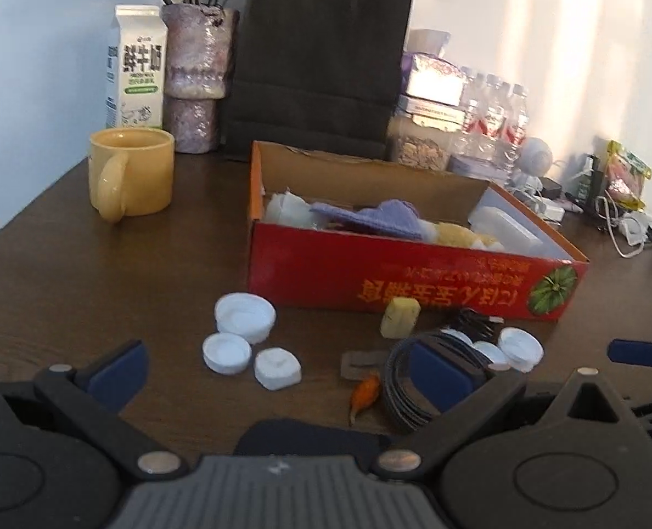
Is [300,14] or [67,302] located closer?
[67,302]

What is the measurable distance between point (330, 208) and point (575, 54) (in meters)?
0.792

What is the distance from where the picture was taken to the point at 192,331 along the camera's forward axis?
276 millimetres

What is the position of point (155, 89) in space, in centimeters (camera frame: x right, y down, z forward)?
(-24.5, -25.6, 52.1)

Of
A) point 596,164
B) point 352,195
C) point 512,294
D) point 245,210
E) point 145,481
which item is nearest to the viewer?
point 145,481

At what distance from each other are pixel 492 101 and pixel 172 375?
2.443ft

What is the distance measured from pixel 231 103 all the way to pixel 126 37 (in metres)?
0.197

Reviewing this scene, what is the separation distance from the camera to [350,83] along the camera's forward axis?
59.3cm

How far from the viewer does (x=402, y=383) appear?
27.0 centimetres

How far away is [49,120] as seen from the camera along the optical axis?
642mm

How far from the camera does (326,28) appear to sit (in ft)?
1.804

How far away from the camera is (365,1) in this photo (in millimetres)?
533

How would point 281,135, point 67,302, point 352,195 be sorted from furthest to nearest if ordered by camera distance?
point 281,135
point 352,195
point 67,302

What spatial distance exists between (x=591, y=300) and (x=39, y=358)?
57.9 centimetres

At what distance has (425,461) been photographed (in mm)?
63

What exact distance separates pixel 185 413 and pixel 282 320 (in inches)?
4.39

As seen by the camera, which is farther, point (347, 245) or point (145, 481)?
point (347, 245)

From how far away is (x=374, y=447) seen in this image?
0.622 ft

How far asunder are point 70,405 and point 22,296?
0.858 feet

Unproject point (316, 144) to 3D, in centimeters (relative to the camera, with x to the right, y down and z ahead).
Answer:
(-1.3, -19.1, 63.7)

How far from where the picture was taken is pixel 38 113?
629 millimetres

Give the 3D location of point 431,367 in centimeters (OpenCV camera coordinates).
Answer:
(3.4, 3.3, 12.5)

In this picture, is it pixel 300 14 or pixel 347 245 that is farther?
pixel 300 14
